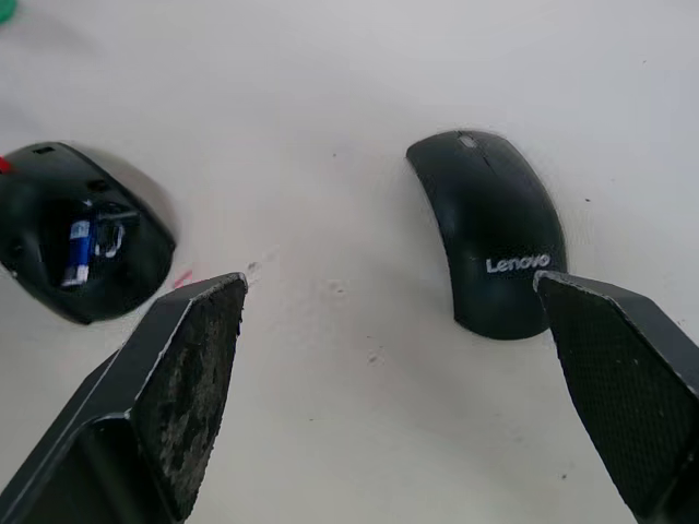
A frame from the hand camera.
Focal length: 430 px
Say whether the spot at [103, 233] sits closer to the lens than the spot at [196, 385] does.
Options: No | Yes

No

Say whether the spot at [668, 366] sits closer to the lens than the battery @ [79, 248] does.
Options: No | Yes

Yes

Say whether the spot at [221, 336] sits closer to the lens than the spot at [377, 293] does.
Options: Yes | No

Yes

Tell me how far into the scene the mouse cover @ [492, 235] sits, measured from the camera.
Options: 106 mm | 176 mm

176 mm

Let me know the depth of the spot at [305, 299].
Options: 45 mm | 189 mm | 92 mm | 22 mm

189 mm

Is distance camera to the spot at [94, 347] smaller than 100 mm?
Options: Yes | No

No

Could you work out the distance between the mouse cover @ [492, 235] and the spot at [196, 385]?
Options: 140 mm | 70 mm | 282 mm | 567 mm

140 mm

Calculate the distance from the battery @ [79, 248] to the spot at [94, 347].
Options: 29 mm | 45 mm | 70 mm

45 mm

